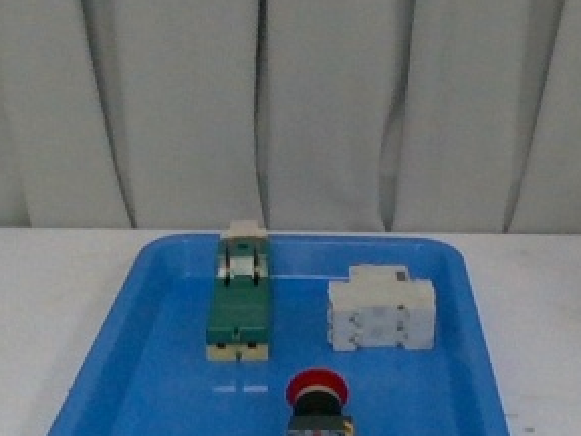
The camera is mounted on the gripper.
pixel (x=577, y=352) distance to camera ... 581 mm
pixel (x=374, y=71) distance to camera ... 680 mm
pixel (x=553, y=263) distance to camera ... 707 mm
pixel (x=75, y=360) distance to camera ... 584 mm
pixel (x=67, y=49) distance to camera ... 694 mm
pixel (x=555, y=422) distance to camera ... 507 mm
